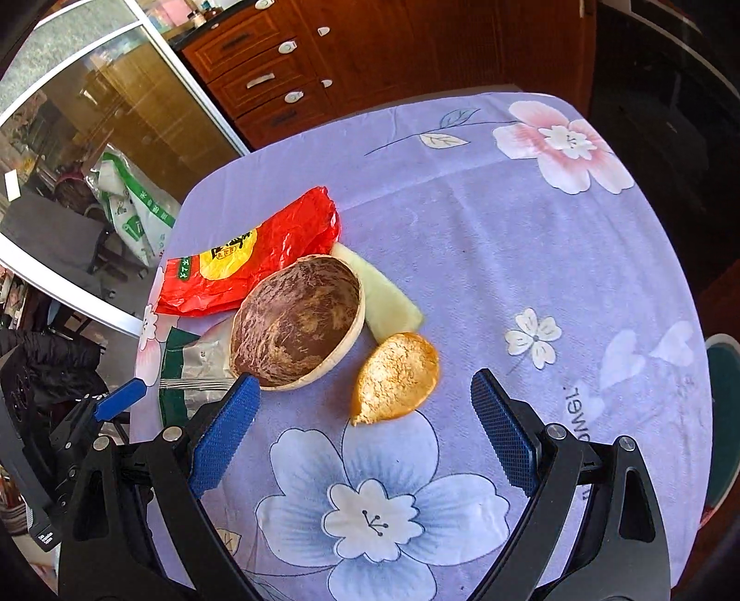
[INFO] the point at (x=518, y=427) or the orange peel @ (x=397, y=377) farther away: the orange peel @ (x=397, y=377)
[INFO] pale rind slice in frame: yep
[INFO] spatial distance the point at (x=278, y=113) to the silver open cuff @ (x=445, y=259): silver open cuff not found
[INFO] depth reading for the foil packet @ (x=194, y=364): 8in
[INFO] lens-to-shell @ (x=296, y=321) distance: 8in
